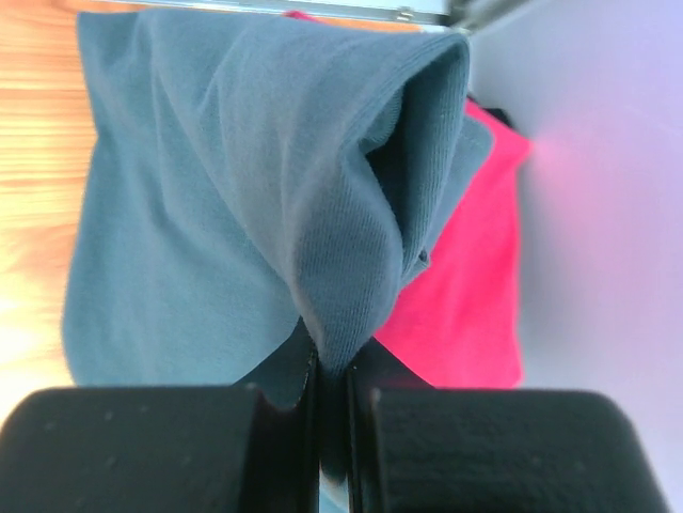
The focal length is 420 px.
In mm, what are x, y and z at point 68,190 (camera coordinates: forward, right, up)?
(238, -156, 37)

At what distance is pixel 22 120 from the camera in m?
0.226

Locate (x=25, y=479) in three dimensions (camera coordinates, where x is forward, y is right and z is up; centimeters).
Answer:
(3.0, -2.3, -1.6)

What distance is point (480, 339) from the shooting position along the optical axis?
0.259m

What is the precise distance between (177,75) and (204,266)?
81 mm

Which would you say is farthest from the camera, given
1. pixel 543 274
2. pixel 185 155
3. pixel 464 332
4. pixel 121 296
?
pixel 543 274

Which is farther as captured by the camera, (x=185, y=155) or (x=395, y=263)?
(x=185, y=155)

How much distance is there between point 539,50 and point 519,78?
0.023 meters

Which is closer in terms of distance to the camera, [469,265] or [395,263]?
[395,263]

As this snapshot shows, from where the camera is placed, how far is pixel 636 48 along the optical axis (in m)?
0.224

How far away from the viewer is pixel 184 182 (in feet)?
0.601

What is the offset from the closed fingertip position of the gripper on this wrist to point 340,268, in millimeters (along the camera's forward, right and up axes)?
(-59, 2, 17)

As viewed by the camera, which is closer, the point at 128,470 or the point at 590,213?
the point at 128,470

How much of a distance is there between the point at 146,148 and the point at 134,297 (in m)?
0.081

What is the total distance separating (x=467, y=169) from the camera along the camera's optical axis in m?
0.191

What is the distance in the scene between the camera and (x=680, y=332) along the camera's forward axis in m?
0.221

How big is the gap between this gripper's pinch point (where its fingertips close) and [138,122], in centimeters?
14.2

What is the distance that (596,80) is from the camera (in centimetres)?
24.8

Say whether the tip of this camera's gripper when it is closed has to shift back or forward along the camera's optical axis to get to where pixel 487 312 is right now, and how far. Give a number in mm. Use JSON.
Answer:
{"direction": "forward", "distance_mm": 111}

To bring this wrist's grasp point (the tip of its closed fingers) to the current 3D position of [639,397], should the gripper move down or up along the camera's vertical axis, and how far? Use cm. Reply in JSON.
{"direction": "down", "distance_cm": 6.6}

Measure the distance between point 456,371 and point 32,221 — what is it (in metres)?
0.264

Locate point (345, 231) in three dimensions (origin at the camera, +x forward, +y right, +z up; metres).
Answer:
(0.087, 0.002, 0.005)

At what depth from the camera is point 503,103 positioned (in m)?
0.321

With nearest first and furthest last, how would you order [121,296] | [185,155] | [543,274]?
[185,155] < [121,296] < [543,274]

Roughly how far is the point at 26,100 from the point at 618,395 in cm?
39.3

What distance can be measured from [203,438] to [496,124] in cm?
29.1

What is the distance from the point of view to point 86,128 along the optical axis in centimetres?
23.6
